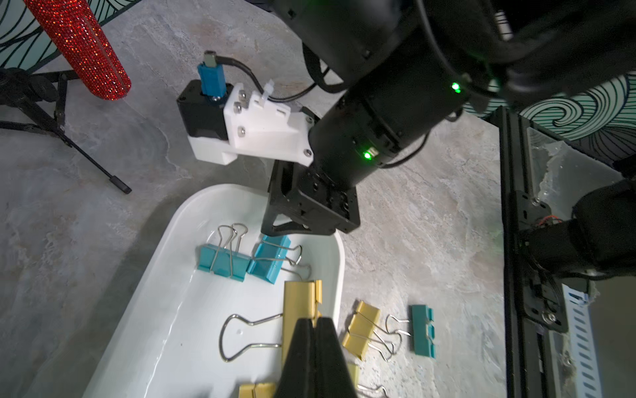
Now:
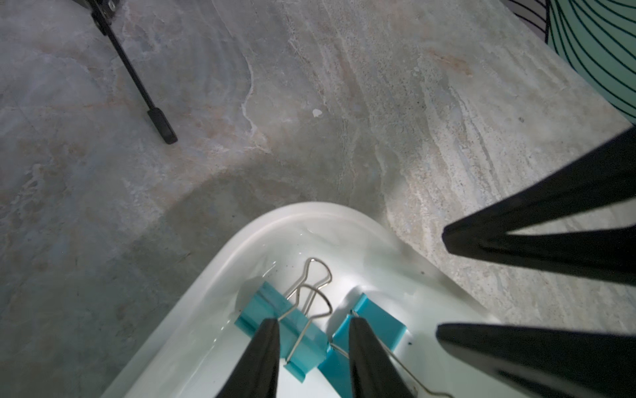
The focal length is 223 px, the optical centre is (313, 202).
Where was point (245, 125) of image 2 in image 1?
[171, 167]
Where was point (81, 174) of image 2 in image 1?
[78, 229]
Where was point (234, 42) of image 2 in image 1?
[148, 121]
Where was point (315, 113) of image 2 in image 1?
hidden
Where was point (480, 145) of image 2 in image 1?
hidden
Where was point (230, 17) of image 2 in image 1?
[140, 107]
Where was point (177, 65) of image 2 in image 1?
[115, 148]
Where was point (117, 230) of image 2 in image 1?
[113, 250]
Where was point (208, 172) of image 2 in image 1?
[157, 201]
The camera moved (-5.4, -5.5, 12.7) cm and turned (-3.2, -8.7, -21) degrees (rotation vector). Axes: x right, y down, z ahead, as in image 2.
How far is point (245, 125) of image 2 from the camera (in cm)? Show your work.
Match in image 1: (171, 167)
Lens distortion: small
Without the rotation = (171, 167) rotated by (3.2, 8.7, 21) degrees = (234, 117)
Disparity in x = 234 - 245 = -11 px
Pixels from centre = 234 - 313 = -79 px
Depth = (focal length * move right - pixels from centre * move ahead) / disparity = (223 * (-5.4) - (-79) * 12.7) / (-11) = (-1204.2 - (-1003.3)) / (-11) = -200.9 / (-11) = 18.3 cm
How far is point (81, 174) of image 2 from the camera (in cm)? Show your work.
Match in image 1: (78, 229)
Lens distortion: small
Without the rotation = (78, 229) rotated by (3.2, 8.7, 21) degrees = (146, 145)
Disparity in x = 146 - 81 = 65 px
Pixels from centre = 146 - 313 = -167 px
Depth = (focal length * move right - pixels from centre * move ahead) / disparity = (223 * (-5.4) - (-167) * 12.7) / 65 = (-1204.2 - (-2120.9)) / 65 = 916.7 / 65 = 14.1 cm
